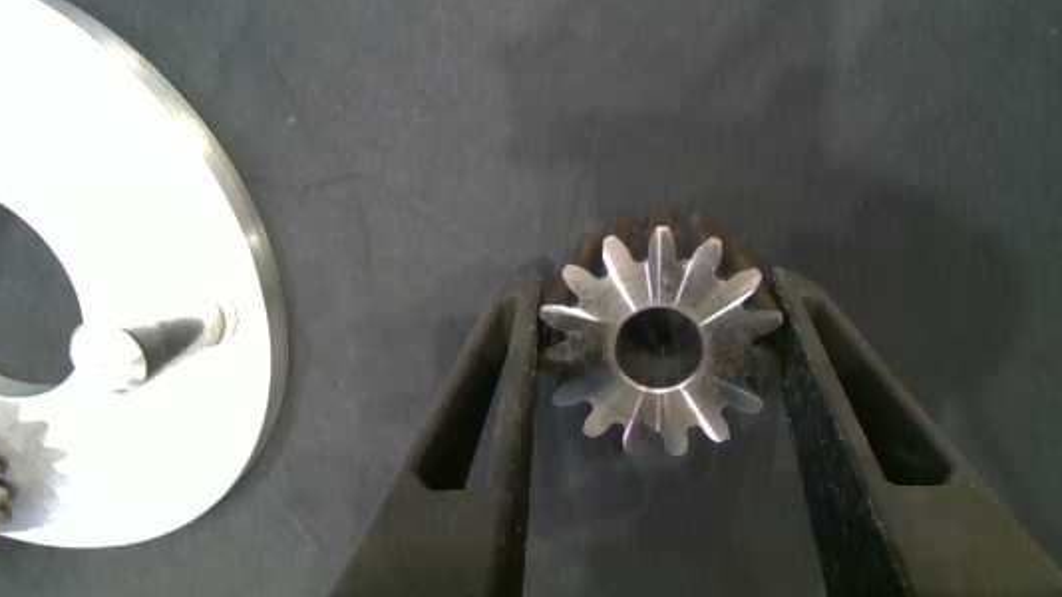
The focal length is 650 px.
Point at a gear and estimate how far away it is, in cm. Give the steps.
Location: (661, 329)
Endpoints: (631, 451), (675, 249)
Apparent size = √((675 − 631)² + (451 − 249)²) = 207 px
Physical size ≈ 3.9 cm
Distance = focal length × physical size ÷ apparent size = 650 × 3.9 ÷ 207 = 12.2 cm
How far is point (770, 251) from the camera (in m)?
0.128
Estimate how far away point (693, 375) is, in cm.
11.4
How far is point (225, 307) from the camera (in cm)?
13.8
